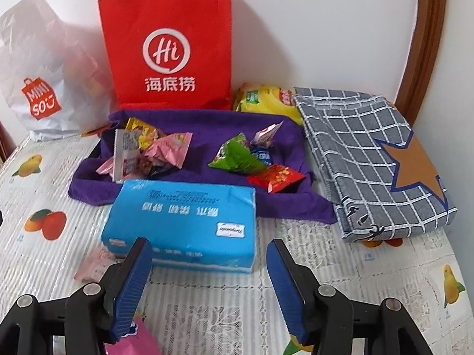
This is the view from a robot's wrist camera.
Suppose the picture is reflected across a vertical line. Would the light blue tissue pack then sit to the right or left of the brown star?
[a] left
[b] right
b

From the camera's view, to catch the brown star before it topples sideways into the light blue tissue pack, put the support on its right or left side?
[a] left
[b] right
a

